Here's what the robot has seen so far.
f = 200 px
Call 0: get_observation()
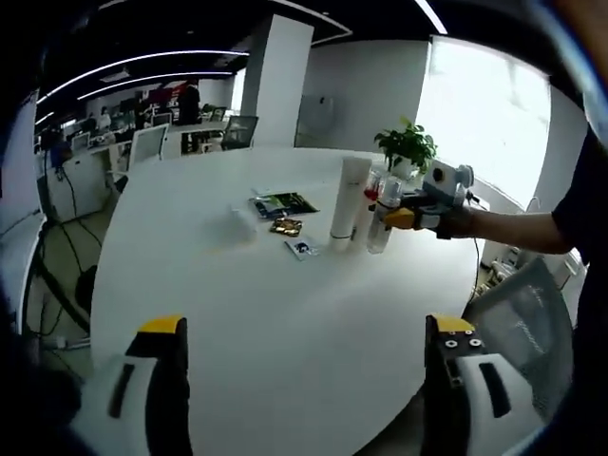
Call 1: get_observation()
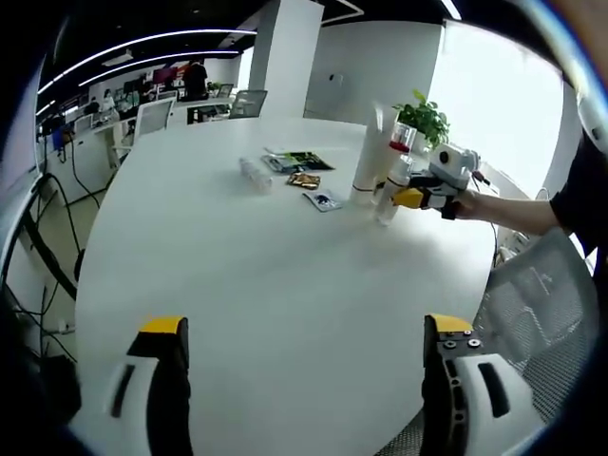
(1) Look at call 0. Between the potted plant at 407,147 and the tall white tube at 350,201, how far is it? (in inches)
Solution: 33.4 inches or so.
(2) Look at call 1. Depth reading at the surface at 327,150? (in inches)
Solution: I'd estimate 23.7 inches.
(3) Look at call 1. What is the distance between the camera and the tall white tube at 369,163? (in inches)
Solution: Maybe 12.2 inches.
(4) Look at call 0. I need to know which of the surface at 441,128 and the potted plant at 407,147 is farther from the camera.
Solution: The surface at 441,128 is further away.
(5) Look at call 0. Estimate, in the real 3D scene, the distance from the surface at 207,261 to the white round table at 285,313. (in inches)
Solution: Just about 6.5 inches.
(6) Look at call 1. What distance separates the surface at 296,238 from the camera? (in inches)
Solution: About 10.5 inches.
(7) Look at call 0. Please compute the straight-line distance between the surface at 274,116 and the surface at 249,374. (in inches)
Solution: About 120.7 inches apart.
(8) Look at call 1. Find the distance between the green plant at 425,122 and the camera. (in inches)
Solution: About 32.0 inches.
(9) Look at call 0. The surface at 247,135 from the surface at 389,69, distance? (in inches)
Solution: They're about 87.4 inches apart.
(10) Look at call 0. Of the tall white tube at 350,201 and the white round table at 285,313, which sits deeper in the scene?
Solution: the tall white tube
